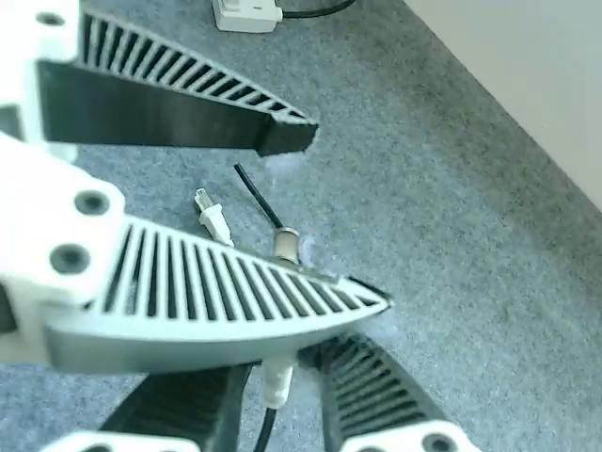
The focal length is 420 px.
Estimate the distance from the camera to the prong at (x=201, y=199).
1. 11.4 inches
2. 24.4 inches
1.
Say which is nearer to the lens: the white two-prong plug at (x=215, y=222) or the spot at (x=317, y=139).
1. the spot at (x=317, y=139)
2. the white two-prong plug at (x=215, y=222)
2.
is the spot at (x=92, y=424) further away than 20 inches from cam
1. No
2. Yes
1.
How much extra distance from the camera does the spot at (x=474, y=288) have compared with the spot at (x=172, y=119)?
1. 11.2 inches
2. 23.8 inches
1.
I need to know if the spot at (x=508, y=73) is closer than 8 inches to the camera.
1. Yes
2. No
2.
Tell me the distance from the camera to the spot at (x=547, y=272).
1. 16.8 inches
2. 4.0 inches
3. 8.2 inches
1.
